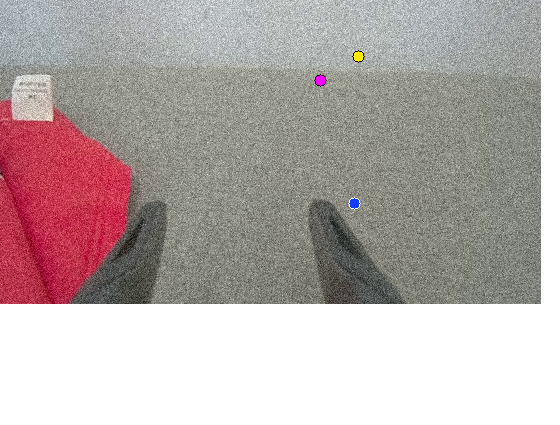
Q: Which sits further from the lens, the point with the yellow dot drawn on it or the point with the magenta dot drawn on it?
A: the point with the yellow dot drawn on it
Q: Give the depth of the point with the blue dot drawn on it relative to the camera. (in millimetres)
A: 221 millimetres
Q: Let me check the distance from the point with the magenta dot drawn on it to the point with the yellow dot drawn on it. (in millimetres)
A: 177 millimetres
